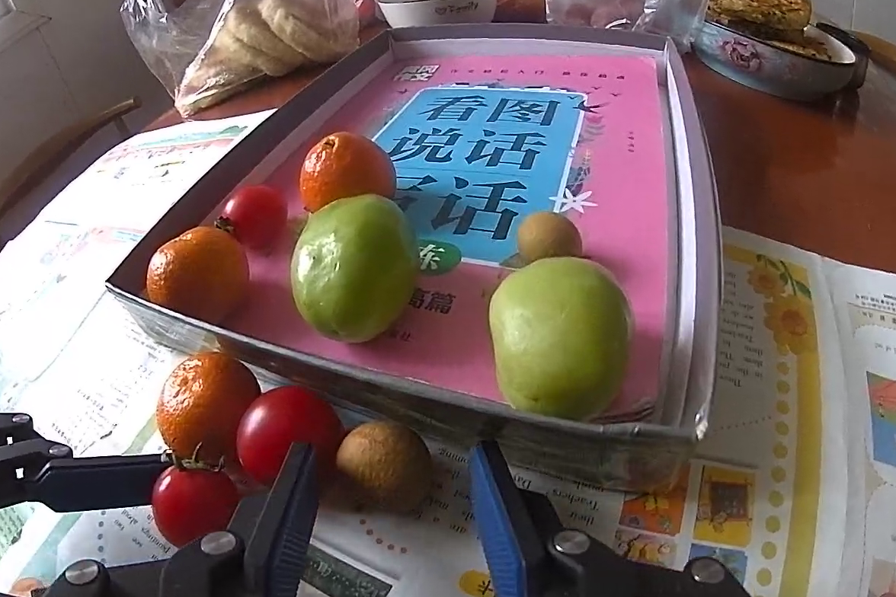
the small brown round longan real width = 0.028 m
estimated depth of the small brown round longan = 0.120 m
